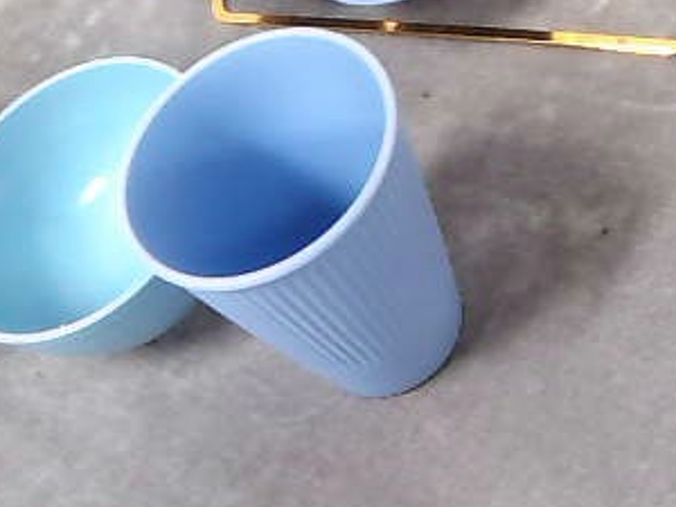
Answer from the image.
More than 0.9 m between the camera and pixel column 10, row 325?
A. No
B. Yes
A
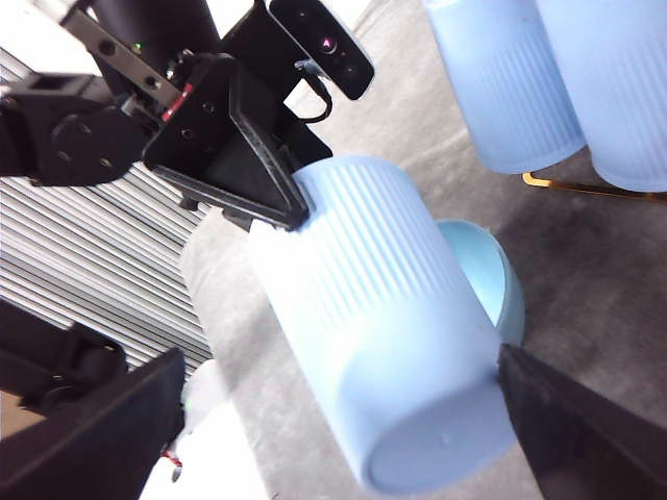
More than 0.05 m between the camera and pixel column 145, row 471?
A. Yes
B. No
A
